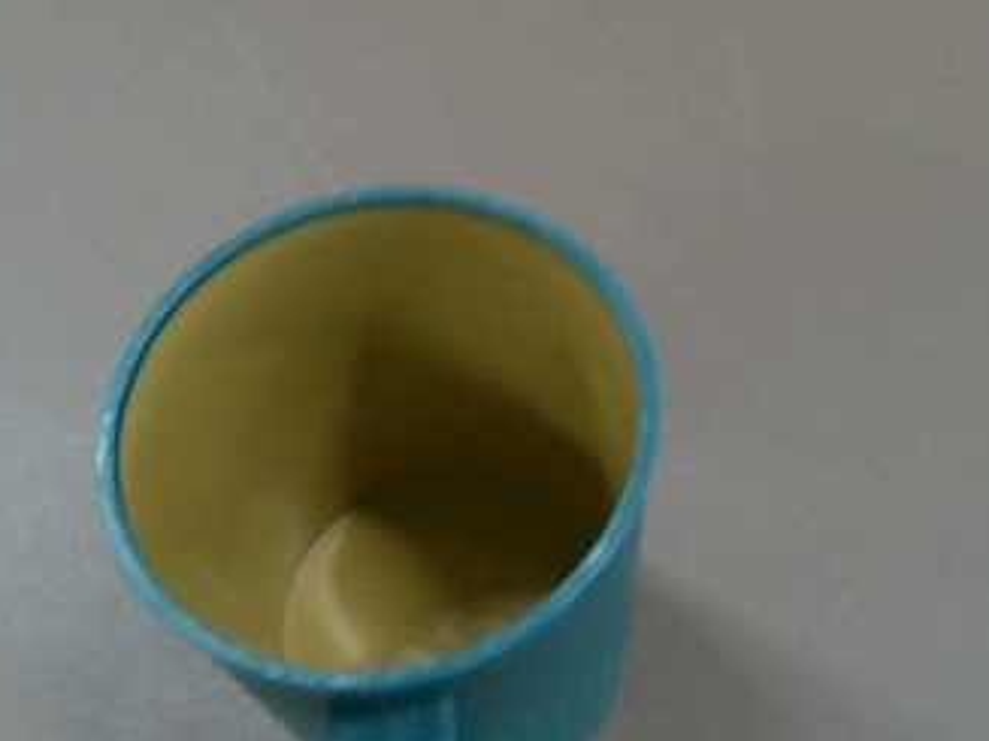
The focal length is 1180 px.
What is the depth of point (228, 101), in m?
0.347
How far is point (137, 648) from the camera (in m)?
0.262
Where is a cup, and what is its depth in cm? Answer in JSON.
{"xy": [382, 476], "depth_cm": 26.5}
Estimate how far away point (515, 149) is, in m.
0.321
